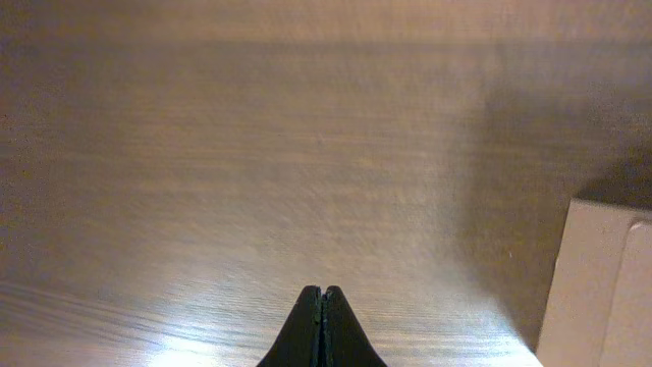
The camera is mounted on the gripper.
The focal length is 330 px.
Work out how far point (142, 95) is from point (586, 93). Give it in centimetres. 36 cm
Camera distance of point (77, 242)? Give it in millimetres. 306 mm
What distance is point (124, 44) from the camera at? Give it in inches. 11 in
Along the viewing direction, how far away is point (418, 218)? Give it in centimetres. 27 cm
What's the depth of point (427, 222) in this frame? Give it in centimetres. 27 cm
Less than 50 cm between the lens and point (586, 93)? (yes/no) Yes
